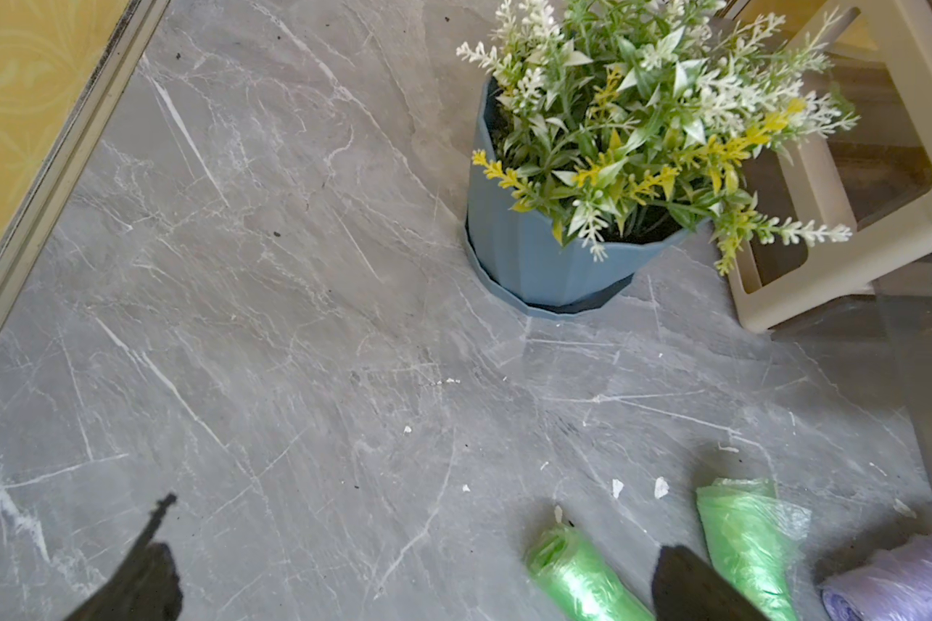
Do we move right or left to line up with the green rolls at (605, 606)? Right, as far as I can tell.
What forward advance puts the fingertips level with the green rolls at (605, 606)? Estimated 3.9 inches.
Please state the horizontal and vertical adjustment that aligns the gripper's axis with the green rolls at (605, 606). It's 4.1 inches to the right and 6.5 inches down.
